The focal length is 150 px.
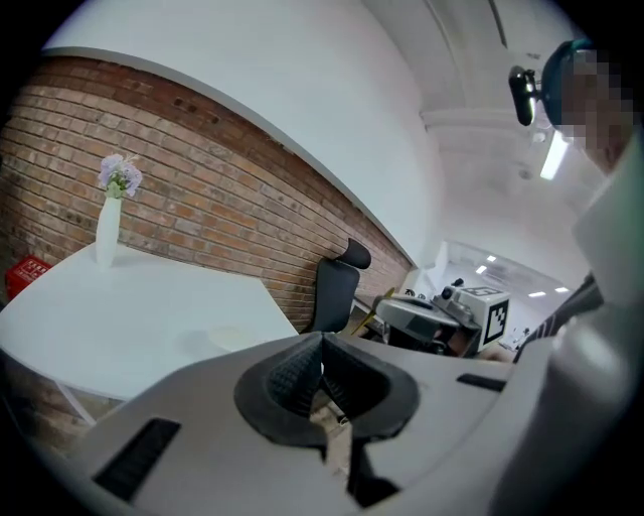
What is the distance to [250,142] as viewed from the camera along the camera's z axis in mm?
568

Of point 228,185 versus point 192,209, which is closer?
point 192,209

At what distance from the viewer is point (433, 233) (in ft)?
8.270

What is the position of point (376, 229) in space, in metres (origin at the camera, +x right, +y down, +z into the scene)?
(0.532, -0.273, 1.429)

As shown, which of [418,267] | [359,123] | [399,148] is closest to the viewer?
[359,123]

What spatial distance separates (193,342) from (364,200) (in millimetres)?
1092

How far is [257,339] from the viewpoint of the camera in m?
0.396

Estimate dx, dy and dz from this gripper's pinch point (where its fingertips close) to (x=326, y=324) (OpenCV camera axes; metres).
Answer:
(0.020, 0.416, 0.904)

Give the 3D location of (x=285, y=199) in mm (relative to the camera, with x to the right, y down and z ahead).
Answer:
(-201, -314, 780)

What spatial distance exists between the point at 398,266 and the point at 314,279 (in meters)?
1.581

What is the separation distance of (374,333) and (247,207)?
4.362ft

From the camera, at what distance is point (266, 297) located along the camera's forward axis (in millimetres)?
658

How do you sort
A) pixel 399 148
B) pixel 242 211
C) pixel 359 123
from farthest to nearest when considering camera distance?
pixel 399 148 → pixel 359 123 → pixel 242 211

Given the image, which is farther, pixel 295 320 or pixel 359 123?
pixel 295 320

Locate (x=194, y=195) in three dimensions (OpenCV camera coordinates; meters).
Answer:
(-0.543, -0.264, 0.508)

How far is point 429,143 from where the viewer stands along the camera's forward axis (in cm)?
144.8

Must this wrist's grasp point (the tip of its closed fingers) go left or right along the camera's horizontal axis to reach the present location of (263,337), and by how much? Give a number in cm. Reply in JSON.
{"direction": "left", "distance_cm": 18.9}

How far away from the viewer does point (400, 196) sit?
4.236 feet

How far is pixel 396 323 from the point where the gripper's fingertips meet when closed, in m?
0.094

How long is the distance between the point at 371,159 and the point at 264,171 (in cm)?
70.5

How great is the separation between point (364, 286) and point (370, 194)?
1024 mm

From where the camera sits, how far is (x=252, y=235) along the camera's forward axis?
0.733m

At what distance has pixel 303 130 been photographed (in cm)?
57.0

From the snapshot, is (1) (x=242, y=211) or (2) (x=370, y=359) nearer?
(2) (x=370, y=359)

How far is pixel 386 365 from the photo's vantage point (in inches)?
2.49

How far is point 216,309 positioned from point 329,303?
73.3 cm

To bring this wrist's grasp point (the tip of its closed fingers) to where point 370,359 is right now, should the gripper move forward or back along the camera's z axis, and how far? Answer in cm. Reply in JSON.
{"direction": "back", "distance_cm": 3.9}
